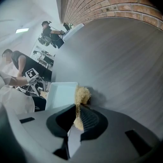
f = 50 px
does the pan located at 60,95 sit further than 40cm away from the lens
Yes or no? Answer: No
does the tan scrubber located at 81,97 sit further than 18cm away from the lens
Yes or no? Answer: No
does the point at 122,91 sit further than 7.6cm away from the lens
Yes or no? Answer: Yes
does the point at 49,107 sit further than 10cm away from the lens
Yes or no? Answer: Yes
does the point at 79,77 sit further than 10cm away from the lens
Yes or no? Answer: Yes
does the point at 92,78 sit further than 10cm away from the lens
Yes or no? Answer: Yes
